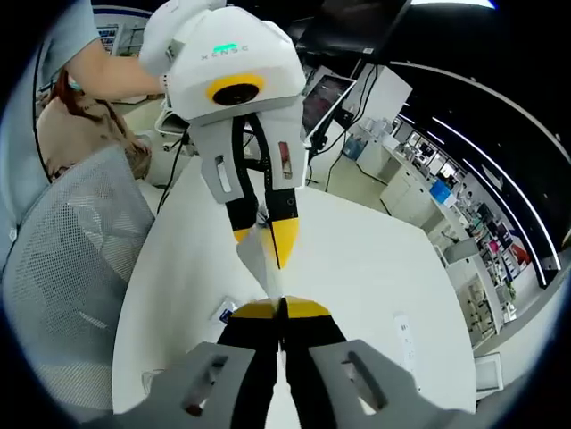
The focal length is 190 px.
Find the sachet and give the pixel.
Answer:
(261, 259)

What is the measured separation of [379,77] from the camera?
280.5 centimetres

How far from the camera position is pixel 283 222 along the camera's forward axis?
141 mm

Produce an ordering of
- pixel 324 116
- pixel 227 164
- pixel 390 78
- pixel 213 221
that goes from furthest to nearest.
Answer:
pixel 390 78
pixel 324 116
pixel 213 221
pixel 227 164

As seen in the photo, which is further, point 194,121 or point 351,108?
point 351,108

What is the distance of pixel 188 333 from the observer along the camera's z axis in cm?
20.3

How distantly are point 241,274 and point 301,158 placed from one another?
0.812 feet

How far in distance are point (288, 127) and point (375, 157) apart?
3.434 metres

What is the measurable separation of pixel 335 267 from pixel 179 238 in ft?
1.111

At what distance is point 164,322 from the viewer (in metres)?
0.198

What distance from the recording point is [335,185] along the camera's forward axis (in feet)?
7.810

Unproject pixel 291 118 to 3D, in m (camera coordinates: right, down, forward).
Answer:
(0.006, -0.066, 0.118)

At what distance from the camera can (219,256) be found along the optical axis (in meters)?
0.319

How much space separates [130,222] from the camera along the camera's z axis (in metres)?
0.251

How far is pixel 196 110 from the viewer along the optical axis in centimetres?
8.3

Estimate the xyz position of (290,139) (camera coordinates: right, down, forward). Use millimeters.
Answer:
(5, -52, 124)

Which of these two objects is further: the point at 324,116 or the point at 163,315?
the point at 324,116

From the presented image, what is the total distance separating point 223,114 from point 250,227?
0.266ft
